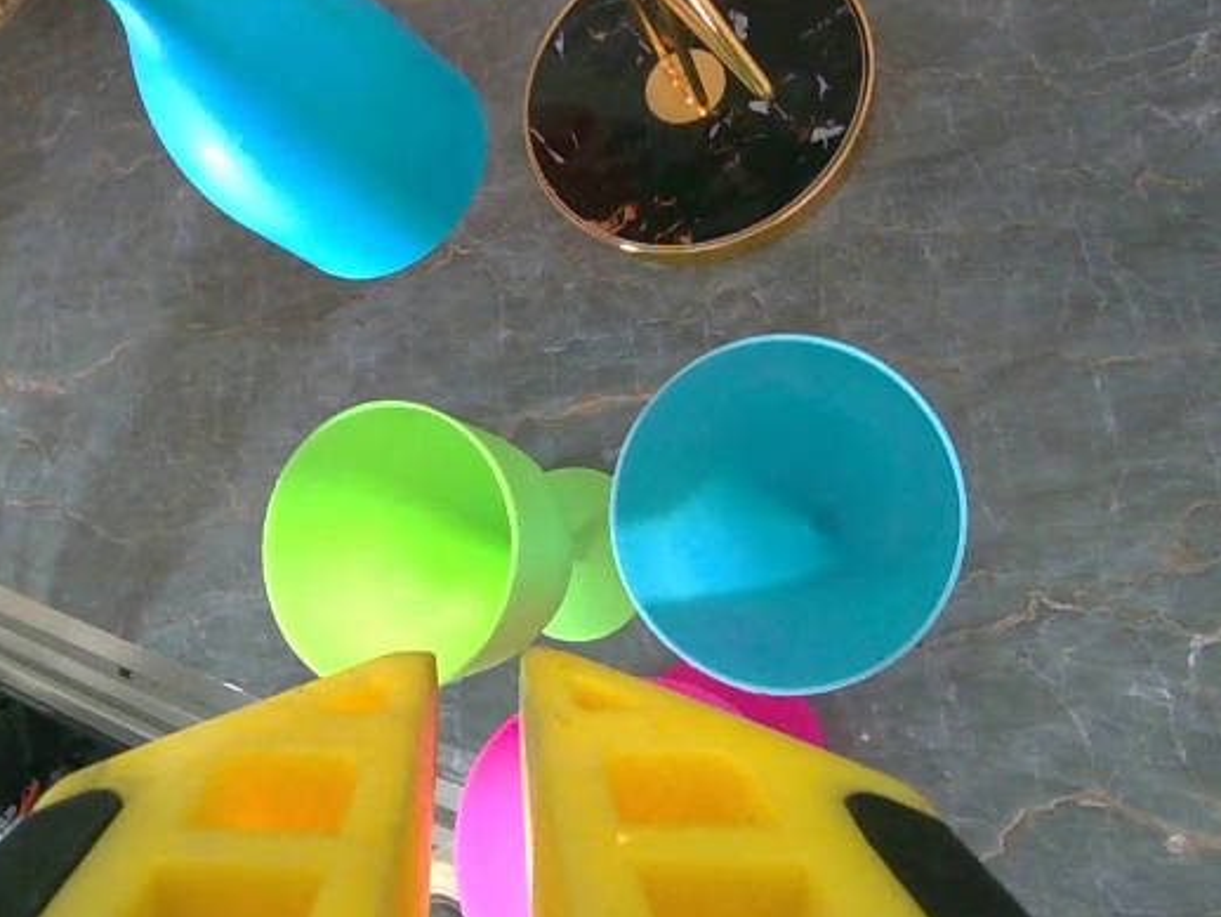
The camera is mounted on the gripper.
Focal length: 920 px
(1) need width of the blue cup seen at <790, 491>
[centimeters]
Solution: 8.2 centimeters
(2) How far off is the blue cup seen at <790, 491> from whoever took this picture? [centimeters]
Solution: It's 31.1 centimeters away.
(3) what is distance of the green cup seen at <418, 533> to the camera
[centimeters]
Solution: About 33.4 centimeters from the camera.
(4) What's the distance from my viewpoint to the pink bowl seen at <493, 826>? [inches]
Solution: I'd say 9.0 inches.
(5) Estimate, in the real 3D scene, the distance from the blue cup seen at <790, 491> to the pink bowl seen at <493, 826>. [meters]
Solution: 0.149 meters
